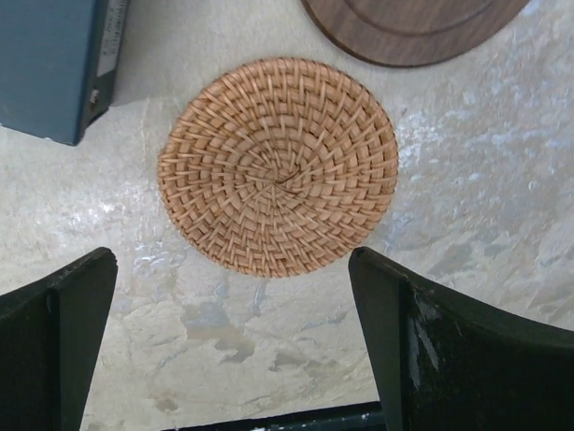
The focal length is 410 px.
Input: Is the tan woven coaster small enough across to fit a 130 mm opening?
[1] No
[2] Yes
Output: [2]
Input: How far away does the tan woven coaster sit from the point where this was shot?
[1] 22 mm
[2] 165 mm
[3] 84 mm
[4] 43 mm
Output: [2]
